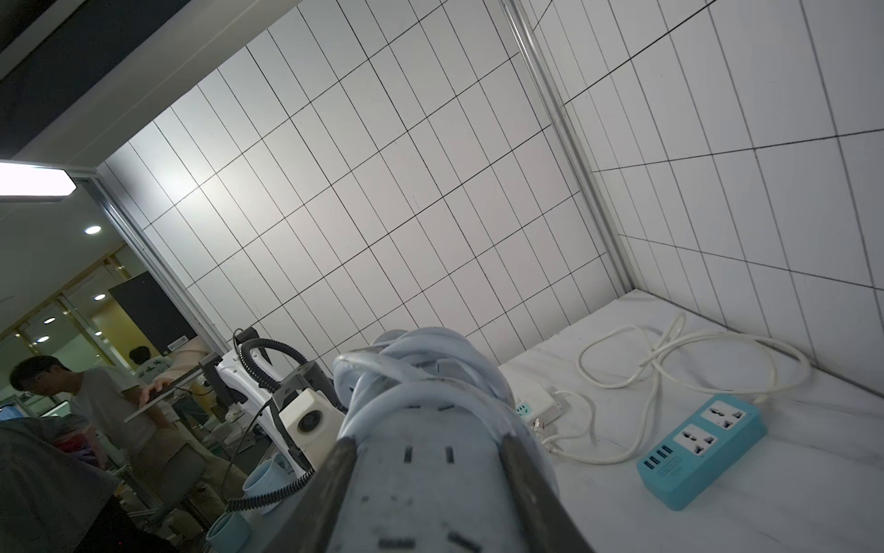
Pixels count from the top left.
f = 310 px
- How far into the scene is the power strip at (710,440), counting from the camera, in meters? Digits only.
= 0.385
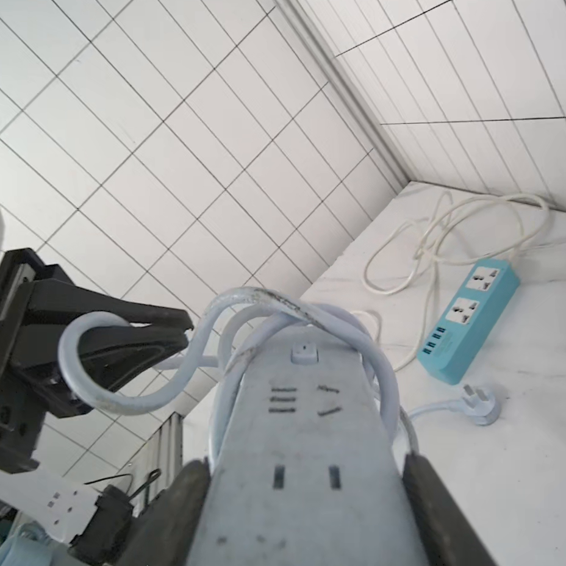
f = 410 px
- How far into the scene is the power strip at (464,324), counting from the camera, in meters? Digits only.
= 0.498
